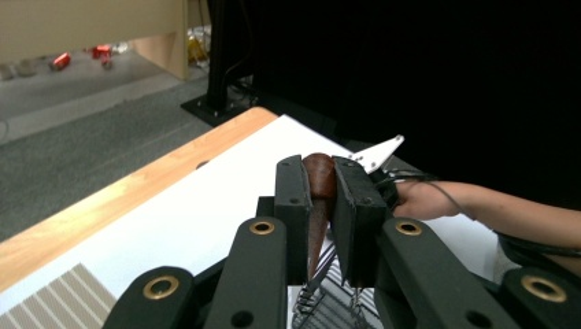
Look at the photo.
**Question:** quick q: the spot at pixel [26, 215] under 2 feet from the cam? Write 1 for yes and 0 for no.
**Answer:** 0

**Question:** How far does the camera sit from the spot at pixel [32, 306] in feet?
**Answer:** About 1.1 feet.

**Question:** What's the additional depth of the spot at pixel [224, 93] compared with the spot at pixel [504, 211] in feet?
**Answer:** The spot at pixel [224, 93] is 4.5 feet farther back.

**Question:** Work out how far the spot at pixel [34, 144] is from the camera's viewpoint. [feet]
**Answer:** 4.5 feet or so.

